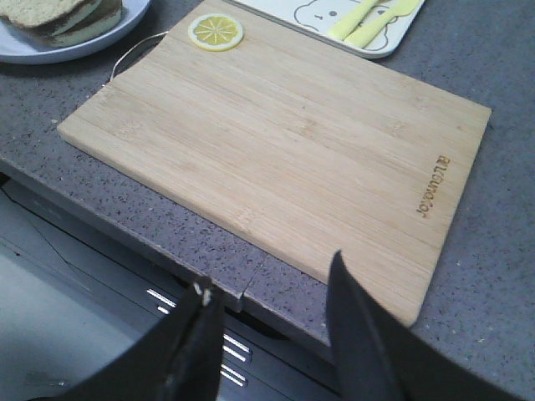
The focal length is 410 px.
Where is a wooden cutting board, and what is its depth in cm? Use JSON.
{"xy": [284, 142], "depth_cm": 36.7}
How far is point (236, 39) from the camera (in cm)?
43.4
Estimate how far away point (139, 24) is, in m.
0.46
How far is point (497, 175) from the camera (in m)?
0.38
